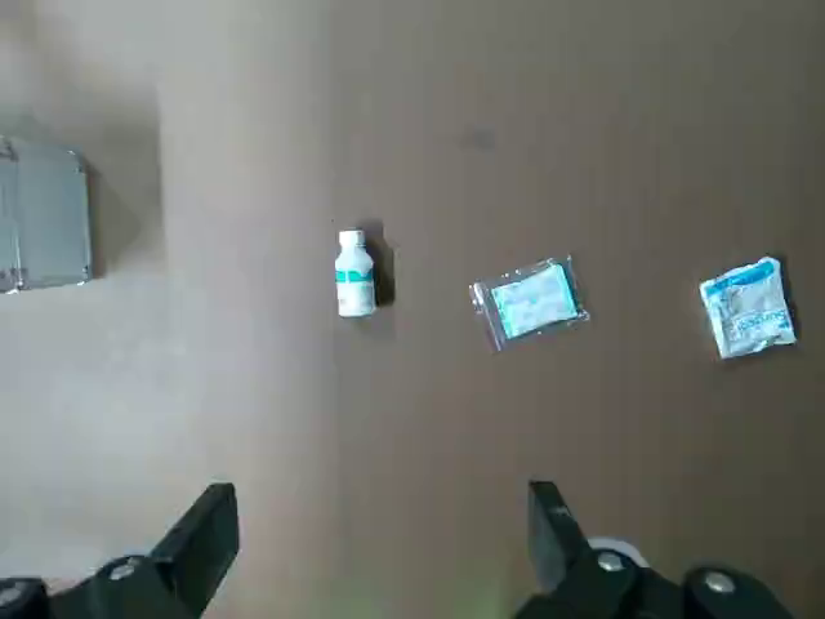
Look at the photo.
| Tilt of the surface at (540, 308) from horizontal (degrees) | 0 |
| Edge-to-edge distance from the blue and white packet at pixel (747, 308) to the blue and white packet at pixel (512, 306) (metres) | 0.137 |
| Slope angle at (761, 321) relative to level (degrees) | 1 |
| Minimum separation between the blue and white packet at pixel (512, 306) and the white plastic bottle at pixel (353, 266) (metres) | 0.116 |
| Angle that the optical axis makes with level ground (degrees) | 81 |
